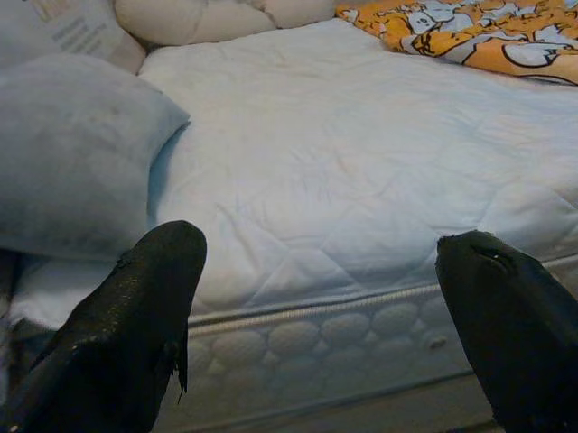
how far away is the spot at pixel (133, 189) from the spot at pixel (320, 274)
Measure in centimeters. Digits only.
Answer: 24.0
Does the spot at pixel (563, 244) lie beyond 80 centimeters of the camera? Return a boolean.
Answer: false
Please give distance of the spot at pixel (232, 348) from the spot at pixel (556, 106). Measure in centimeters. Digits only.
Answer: 64.8
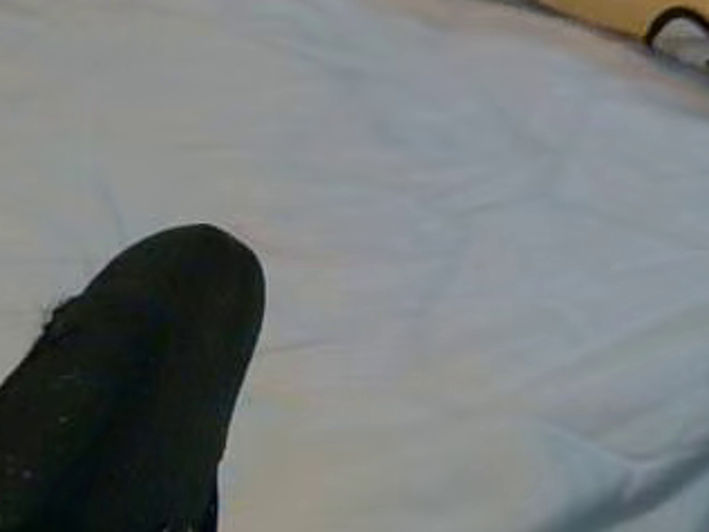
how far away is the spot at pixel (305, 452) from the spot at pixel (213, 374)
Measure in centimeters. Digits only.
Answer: 22.0
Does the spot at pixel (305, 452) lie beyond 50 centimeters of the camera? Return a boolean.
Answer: false
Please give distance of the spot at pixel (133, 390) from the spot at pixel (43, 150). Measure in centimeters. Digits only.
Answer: 37.7
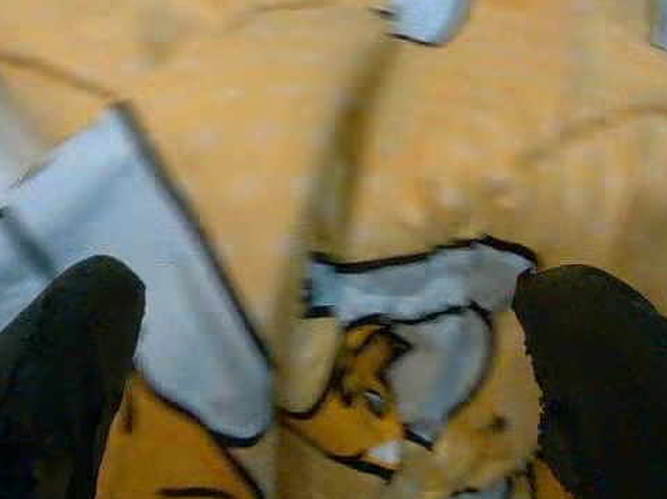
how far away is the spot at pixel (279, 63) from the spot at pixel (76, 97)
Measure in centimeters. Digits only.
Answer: 10.5
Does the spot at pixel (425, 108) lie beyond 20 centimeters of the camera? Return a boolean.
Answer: true
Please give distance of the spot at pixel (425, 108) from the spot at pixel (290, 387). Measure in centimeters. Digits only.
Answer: 18.5
